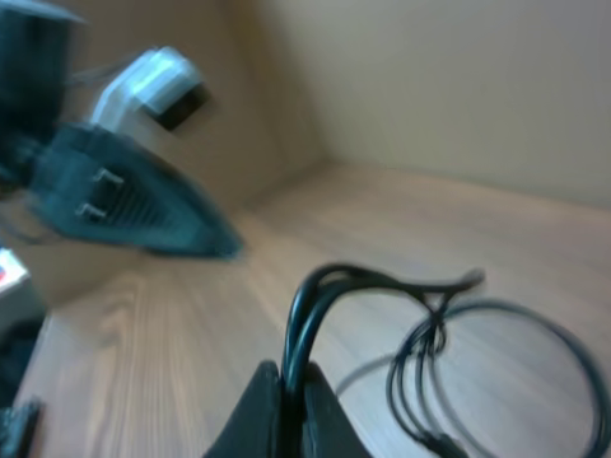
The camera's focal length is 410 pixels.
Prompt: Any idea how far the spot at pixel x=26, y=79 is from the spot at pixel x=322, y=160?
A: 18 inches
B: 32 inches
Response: B

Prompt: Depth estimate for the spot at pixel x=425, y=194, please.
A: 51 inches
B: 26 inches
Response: B

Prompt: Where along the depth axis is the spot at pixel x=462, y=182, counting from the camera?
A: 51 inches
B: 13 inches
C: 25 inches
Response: C

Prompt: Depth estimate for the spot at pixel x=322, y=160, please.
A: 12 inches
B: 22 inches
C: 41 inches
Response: C

